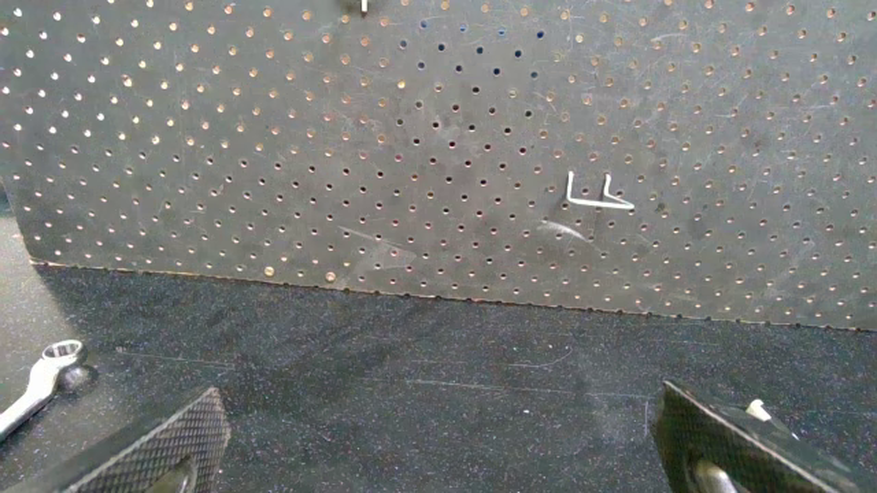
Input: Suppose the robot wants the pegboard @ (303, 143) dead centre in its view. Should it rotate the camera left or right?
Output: Left.
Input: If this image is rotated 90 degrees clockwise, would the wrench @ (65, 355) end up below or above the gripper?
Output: Above.
